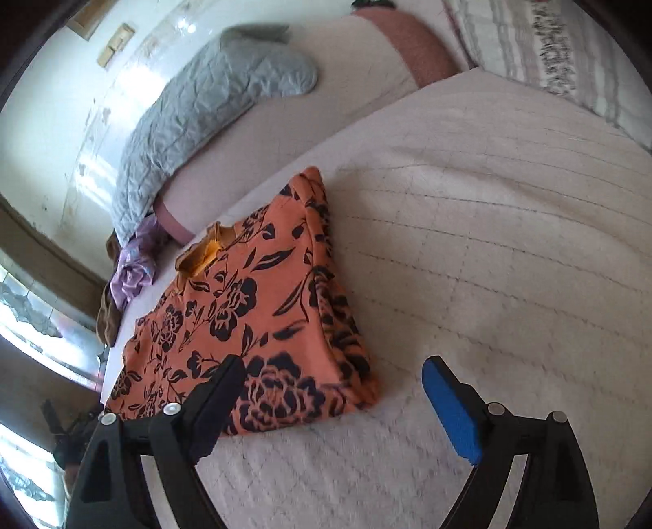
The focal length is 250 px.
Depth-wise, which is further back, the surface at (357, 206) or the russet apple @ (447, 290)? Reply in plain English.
I don't see the russet apple anywhere in the frame.
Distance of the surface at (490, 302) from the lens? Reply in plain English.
Estimated at 5.5 inches.
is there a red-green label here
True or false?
False.
